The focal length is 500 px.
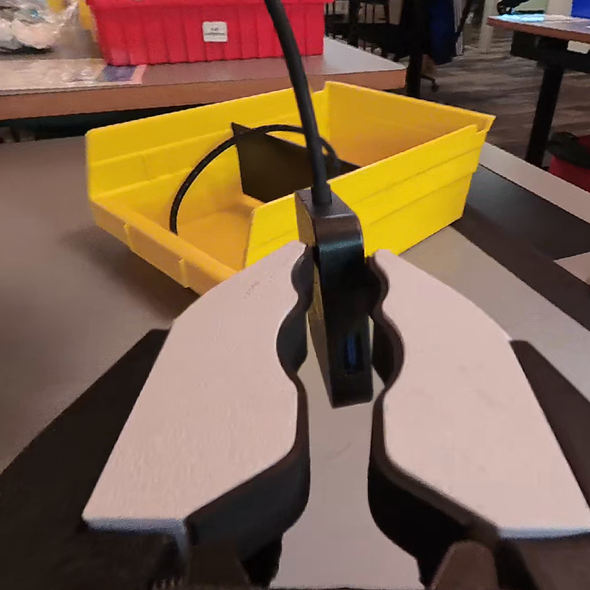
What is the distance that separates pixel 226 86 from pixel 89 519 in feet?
2.56

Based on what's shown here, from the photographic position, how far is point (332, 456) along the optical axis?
0.27 meters

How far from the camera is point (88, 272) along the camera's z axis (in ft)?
1.42

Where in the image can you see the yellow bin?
[393,152]

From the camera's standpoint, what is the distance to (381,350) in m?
0.10

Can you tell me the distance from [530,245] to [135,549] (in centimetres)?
45.6

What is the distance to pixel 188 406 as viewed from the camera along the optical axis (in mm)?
82

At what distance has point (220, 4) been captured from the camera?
84.5 cm

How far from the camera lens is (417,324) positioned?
0.316ft

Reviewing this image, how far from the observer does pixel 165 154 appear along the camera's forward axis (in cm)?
45.7

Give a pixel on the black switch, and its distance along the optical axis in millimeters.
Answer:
(339, 306), 135 millimeters

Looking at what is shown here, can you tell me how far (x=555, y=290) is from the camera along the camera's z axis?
383 millimetres

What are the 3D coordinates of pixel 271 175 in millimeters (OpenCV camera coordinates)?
(-19, -115, 480)

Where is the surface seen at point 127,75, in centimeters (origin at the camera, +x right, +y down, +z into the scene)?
(-24.8, -33.3, 78.1)
